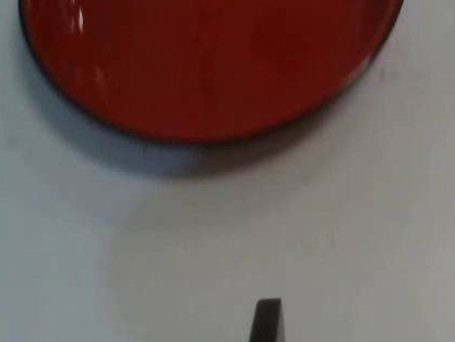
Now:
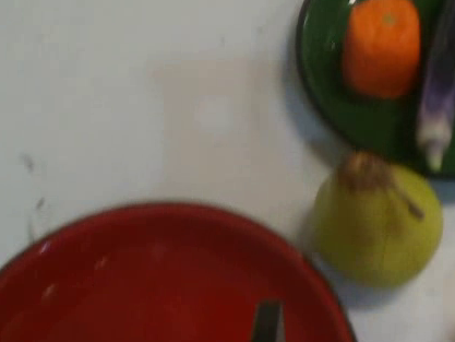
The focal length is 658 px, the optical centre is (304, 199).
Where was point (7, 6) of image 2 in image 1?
out of view
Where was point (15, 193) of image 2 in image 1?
out of view
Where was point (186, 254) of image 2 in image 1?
out of view
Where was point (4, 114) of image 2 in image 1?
out of view
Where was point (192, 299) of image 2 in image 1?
out of view
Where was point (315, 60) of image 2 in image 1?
out of view
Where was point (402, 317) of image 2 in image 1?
out of view
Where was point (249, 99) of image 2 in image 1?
out of view
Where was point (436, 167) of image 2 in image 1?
out of view
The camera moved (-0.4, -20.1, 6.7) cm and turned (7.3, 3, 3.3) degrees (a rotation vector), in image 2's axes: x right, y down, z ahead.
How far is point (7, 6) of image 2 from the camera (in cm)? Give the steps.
Match in image 1: out of view, so can't triangulate
Depth by eye ≈ 52.3 cm
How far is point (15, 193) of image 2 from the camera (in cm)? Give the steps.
Match in image 1: out of view, so can't triangulate
Depth by eye ≈ 45.0 cm
